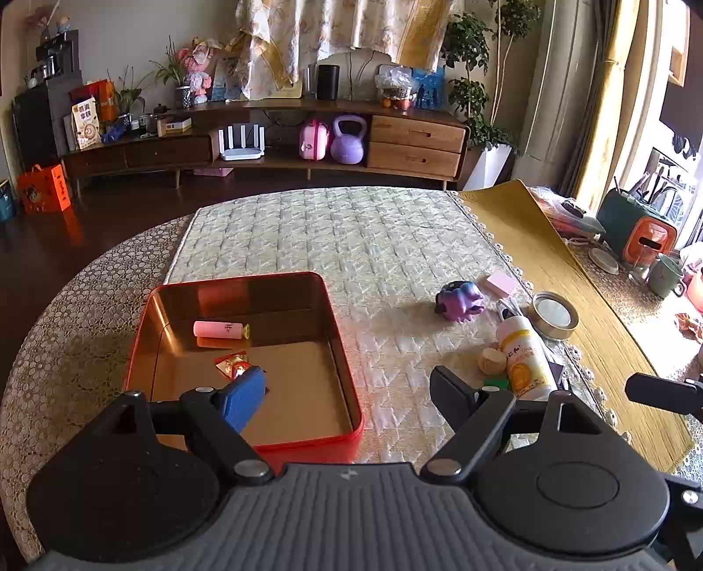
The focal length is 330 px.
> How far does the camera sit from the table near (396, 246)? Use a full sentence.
Seen from the camera, the table near (396, 246) lies at a depth of 19.7 in.
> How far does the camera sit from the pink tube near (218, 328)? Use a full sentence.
Seen from the camera, the pink tube near (218, 328) lies at a depth of 12.6 in.
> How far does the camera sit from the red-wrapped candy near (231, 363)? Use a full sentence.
Seen from the camera, the red-wrapped candy near (231, 363) lies at a depth of 12.0 in.
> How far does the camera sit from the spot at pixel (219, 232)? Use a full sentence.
Seen from the camera, the spot at pixel (219, 232) lies at a depth of 19.4 in.
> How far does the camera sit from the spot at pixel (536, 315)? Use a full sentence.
Seen from the camera, the spot at pixel (536, 315) lies at a depth of 14.8 in.
